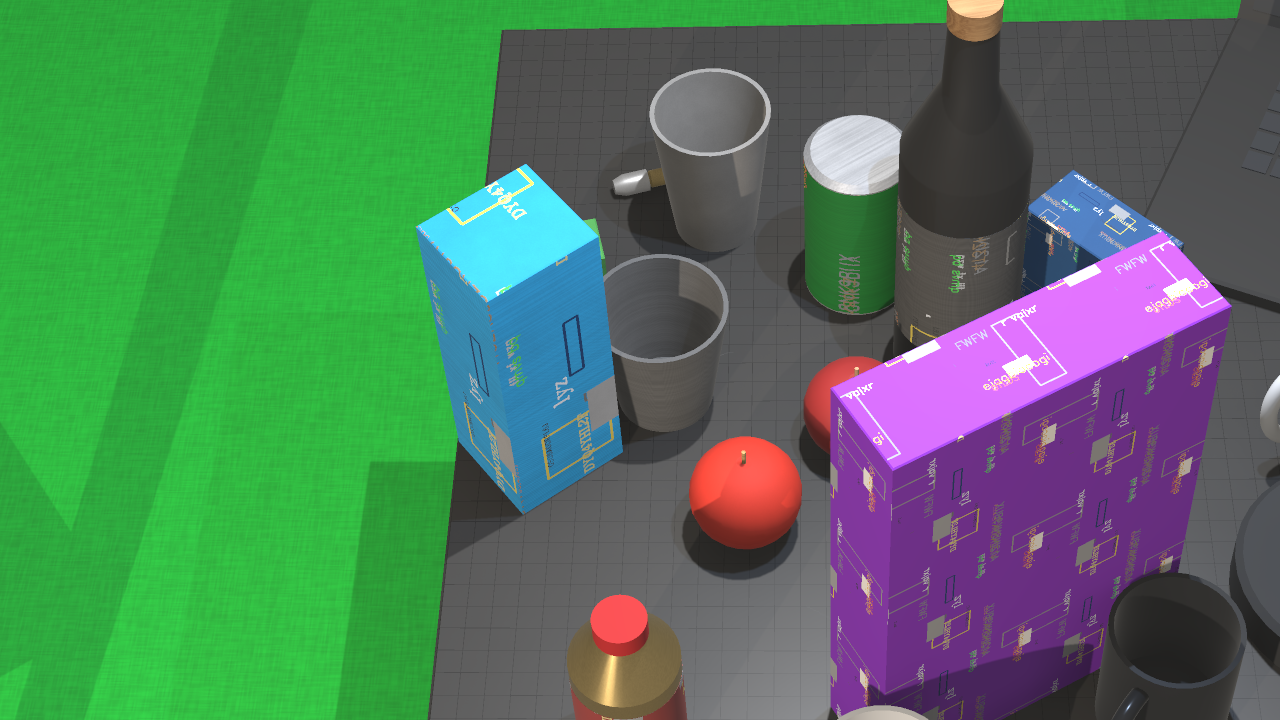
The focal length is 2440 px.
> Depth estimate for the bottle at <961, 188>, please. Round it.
Approx. 4 ft.
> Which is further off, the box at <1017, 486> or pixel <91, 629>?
Pixel <91, 629>.
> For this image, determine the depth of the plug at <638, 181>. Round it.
Approx. 5 ft.
